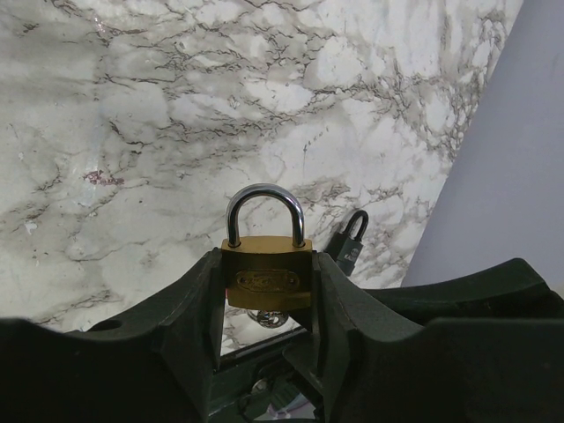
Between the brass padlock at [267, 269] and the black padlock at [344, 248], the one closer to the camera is the brass padlock.
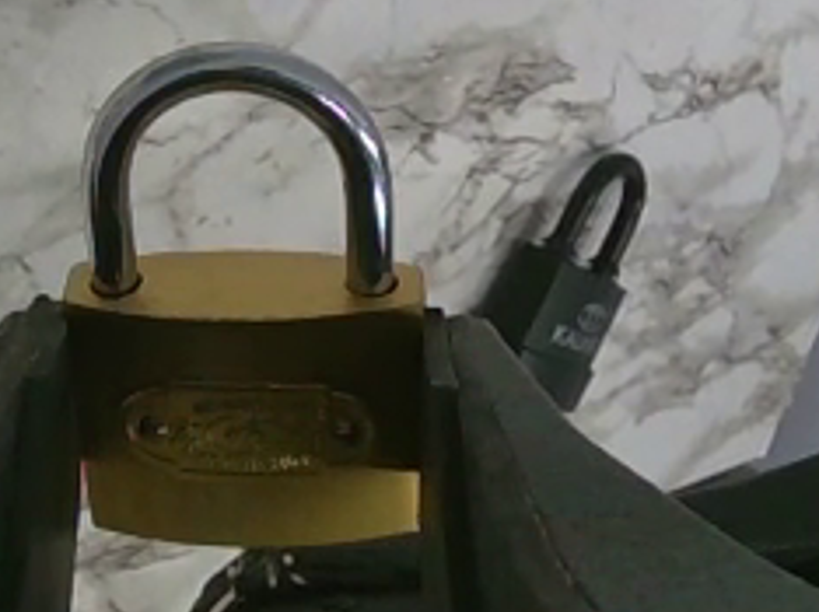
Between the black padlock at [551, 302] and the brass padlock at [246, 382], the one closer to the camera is the brass padlock.
